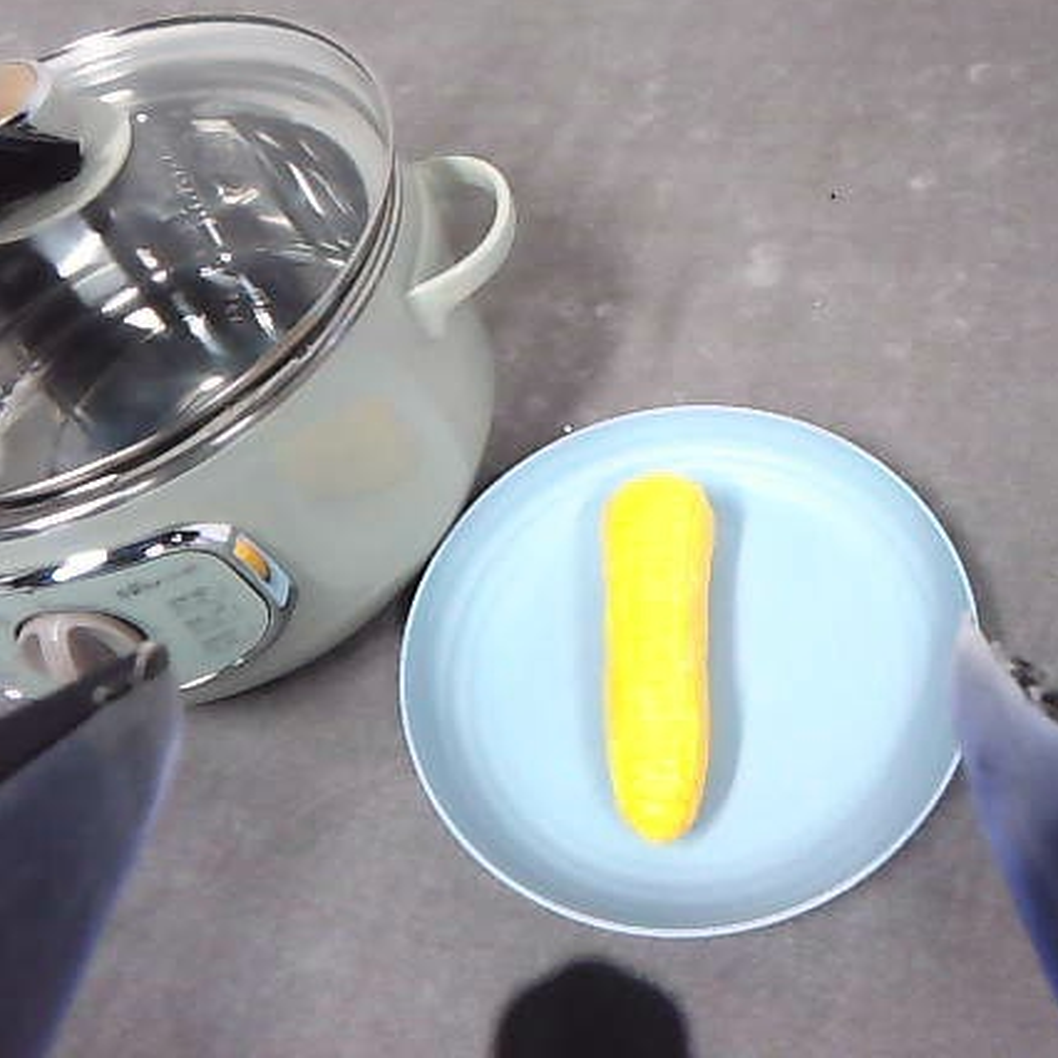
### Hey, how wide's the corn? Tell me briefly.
Around 0.035 metres across.

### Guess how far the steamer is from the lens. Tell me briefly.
The depth is 0.380 metres.

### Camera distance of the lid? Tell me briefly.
It's about 0.493 metres away.

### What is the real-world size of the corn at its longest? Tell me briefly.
Somewhere around 0.131 metres.

